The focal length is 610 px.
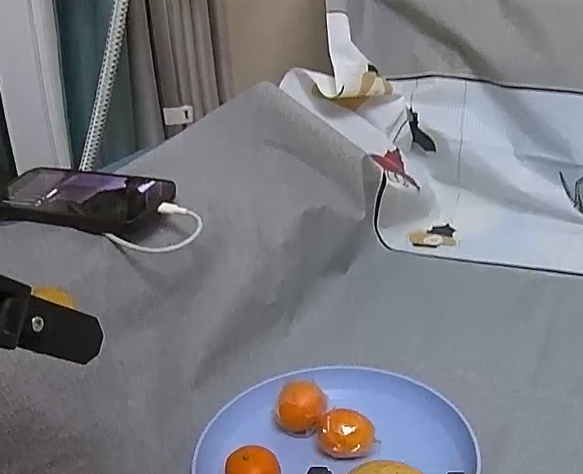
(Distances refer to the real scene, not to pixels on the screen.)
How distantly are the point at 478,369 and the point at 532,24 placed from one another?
1.467 feet

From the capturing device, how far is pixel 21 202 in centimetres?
47.4

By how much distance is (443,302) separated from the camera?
0.60 m

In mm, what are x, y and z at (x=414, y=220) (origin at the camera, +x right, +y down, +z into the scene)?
(155, -22, 766)

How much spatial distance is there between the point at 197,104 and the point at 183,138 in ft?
1.91

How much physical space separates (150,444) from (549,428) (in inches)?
11.94

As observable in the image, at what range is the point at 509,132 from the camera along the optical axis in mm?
727

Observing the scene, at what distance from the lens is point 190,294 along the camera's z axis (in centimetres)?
48.0

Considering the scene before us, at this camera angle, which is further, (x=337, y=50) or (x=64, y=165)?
(x=64, y=165)

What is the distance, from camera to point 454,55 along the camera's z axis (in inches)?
29.29

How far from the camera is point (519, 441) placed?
16.47 inches

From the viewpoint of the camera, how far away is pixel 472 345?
0.54 metres

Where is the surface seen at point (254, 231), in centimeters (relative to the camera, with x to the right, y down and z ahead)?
(-3.3, -0.5, 54.1)

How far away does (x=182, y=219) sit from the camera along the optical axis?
19.10 inches

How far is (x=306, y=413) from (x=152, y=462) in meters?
0.12

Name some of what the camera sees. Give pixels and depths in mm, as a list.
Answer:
- steamer pole [109,54]: 856 mm
- blue plate [436,415]: 429 mm

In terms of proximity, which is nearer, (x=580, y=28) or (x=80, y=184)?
(x=80, y=184)

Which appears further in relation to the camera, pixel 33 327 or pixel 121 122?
pixel 121 122
